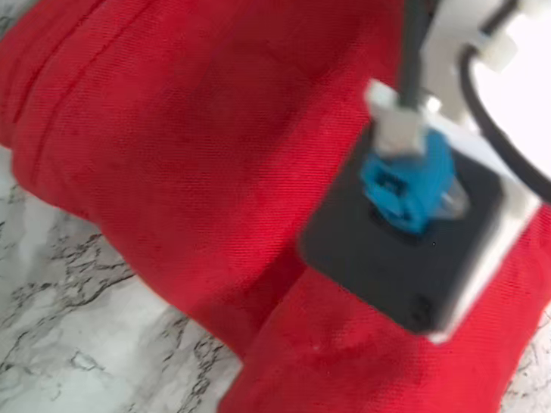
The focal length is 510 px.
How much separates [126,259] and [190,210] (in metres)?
0.04

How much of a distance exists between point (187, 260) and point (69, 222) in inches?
3.01

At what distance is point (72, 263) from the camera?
291mm

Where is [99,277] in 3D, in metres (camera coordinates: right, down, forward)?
(-0.081, 0.031, 0.288)

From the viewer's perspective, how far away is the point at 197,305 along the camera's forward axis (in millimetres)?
251

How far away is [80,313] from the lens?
291 mm

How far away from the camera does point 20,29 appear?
280 mm

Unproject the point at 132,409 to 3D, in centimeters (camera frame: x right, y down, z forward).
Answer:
(-6.4, 9.2, 28.6)

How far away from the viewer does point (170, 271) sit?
250 millimetres

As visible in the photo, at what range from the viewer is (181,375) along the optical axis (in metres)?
0.28

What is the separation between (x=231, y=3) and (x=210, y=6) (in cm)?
1.0

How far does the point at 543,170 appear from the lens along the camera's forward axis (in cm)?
9.7

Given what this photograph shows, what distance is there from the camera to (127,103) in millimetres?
262

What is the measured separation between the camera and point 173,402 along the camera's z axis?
0.28m

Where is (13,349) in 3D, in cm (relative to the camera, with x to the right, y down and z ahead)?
(-12.0, 6.3, 29.9)
